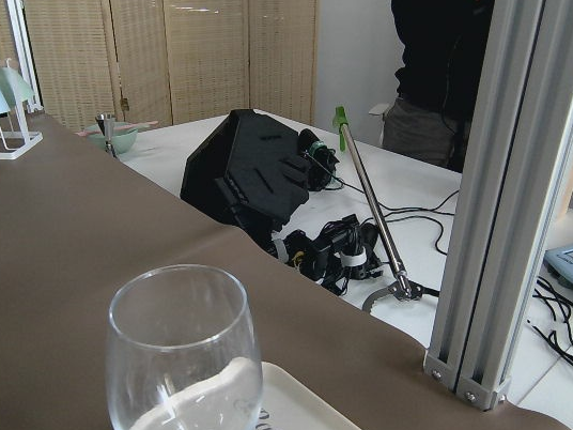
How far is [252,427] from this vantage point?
25.1cm

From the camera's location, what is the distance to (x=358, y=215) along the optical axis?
0.976 meters

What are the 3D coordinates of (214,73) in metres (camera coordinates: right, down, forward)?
(-0.324, -0.636, 2.208)

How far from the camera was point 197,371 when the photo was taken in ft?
0.698

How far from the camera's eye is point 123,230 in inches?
27.49

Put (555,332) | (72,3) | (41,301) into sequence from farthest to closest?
1. (72,3)
2. (555,332)
3. (41,301)

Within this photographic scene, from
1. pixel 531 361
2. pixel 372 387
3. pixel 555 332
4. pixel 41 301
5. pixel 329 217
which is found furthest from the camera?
pixel 329 217

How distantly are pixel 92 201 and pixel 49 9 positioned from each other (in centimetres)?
112.1

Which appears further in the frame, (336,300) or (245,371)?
(336,300)

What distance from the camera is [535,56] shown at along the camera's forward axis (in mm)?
313

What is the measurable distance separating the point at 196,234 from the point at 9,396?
314mm

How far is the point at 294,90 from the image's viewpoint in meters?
2.496

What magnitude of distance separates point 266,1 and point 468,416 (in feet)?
7.041

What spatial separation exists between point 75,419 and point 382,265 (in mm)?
501

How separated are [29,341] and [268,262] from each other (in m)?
0.280

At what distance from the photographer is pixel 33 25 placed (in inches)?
62.12

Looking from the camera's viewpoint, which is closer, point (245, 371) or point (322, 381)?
point (245, 371)

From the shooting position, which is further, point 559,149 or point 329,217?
point 329,217

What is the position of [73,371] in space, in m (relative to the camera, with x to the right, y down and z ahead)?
(-0.198, 0.145, 0.455)

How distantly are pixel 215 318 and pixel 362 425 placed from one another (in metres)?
0.214

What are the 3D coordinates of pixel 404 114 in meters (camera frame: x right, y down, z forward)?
(0.366, -0.310, 1.540)

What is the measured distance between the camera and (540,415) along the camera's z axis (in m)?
0.416

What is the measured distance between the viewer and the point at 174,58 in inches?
81.70
